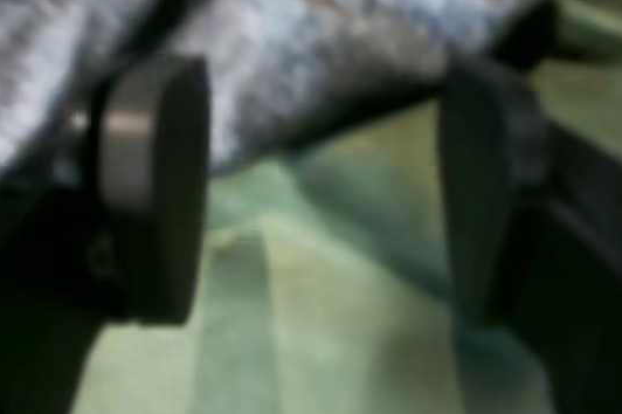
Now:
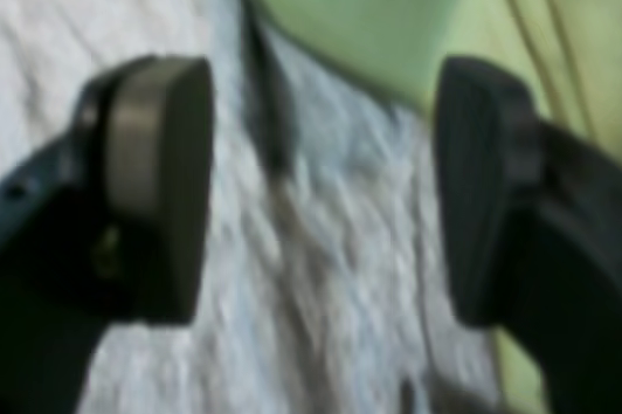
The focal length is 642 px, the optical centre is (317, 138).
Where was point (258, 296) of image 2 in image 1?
hidden
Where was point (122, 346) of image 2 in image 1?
out of view
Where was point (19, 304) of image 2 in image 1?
on the gripper
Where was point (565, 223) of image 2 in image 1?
on the gripper
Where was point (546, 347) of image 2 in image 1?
on the gripper
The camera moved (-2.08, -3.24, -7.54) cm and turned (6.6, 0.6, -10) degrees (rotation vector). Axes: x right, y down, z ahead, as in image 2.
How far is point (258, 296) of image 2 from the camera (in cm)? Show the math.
Match in image 1: hidden, so can't triangulate
Depth ≈ 22.4 cm
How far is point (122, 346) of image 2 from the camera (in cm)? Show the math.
Match in image 1: out of view, so can't triangulate
Depth ≈ 21.9 cm
